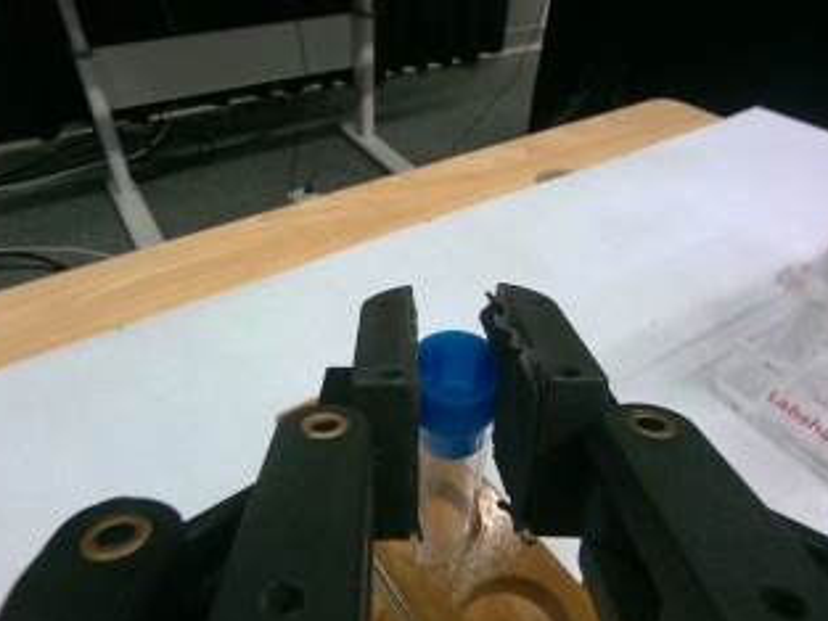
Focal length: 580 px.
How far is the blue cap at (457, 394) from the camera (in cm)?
9.1
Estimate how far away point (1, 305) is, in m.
0.34
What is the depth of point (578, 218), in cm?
39.3
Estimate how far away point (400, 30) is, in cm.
222.2
